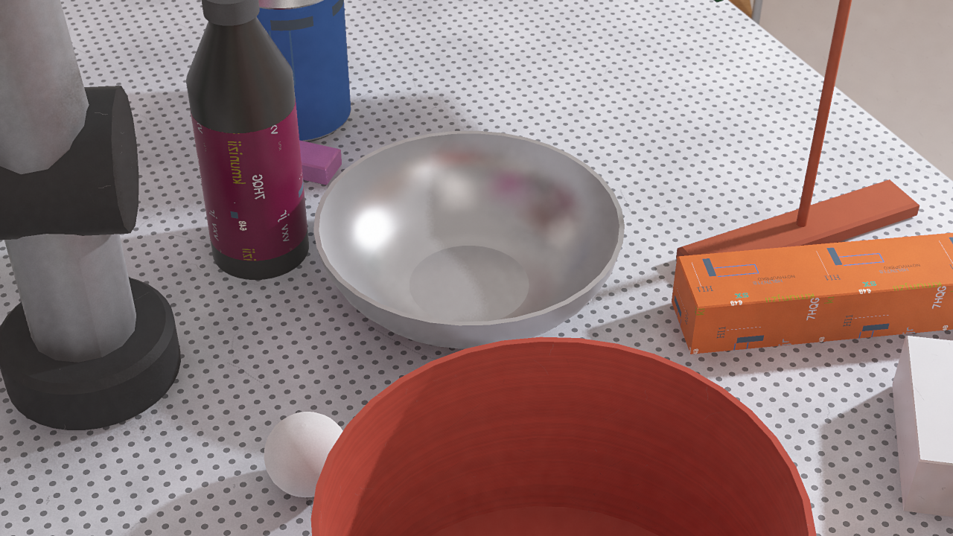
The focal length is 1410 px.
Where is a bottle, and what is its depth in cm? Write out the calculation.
Position in the image: (247, 144)
Opposite edges: (195, 143), (298, 133)
Size in the image = √((298 - 195)² + (143 - 133)²) = 103 px
Physical size ≈ 5.8 cm
Distance from the camera = focal length × physical size / size in the image = 1410 × 5.8 / 103 = 79.4 cm
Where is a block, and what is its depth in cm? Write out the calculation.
Position in the image: (319, 162)
Opposite edges: (314, 182), (322, 145)
Size in the image = √((322 - 314)² + (182 - 145)²) = 38 px
Physical size ≈ 2.6 cm
Distance from the camera = focal length × physical size / size in the image = 1410 × 2.6 / 38 = 96.5 cm
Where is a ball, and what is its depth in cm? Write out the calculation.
Position in the image: (300, 451)
Opposite edges: (281, 488), (314, 412)
Size in the image = √((314 - 281)² + (488 - 412)²) = 83 px
Physical size ≈ 4.1 cm
Distance from the camera = focal length × physical size / size in the image = 1410 × 4.1 / 83 = 69.7 cm
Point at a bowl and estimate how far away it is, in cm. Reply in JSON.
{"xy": [469, 237], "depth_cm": 86.5}
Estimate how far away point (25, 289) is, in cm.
71.2
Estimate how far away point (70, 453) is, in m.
0.735
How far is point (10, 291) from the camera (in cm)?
83.2
